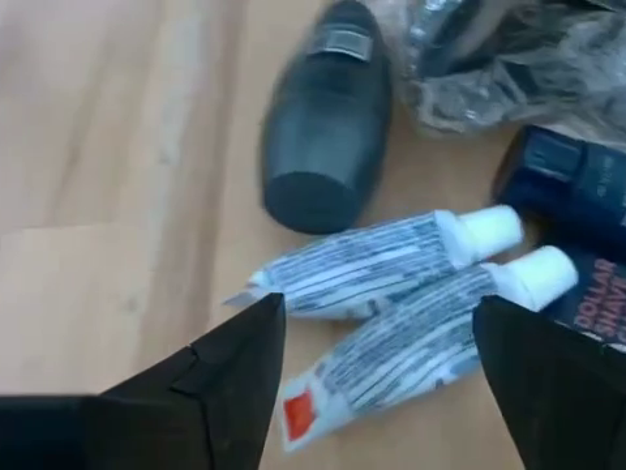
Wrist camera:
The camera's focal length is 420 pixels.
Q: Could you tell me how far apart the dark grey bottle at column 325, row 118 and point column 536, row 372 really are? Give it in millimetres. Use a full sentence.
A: Between the dark grey bottle at column 325, row 118 and point column 536, row 372, the distance is 93 millimetres.
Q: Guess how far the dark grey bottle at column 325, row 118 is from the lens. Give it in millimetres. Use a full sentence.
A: The dark grey bottle at column 325, row 118 is at a depth of 134 millimetres.
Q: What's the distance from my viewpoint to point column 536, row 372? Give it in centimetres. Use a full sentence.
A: Point column 536, row 372 lies at roughly 7.6 centimetres from the camera.
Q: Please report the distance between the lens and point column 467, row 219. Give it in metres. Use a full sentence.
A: Looking through the camera, point column 467, row 219 is about 0.138 metres away.
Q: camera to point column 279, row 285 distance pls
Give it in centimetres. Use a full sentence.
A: The distance from the camera to point column 279, row 285 is 13.0 centimetres.
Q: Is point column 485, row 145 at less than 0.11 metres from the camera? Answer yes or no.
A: no
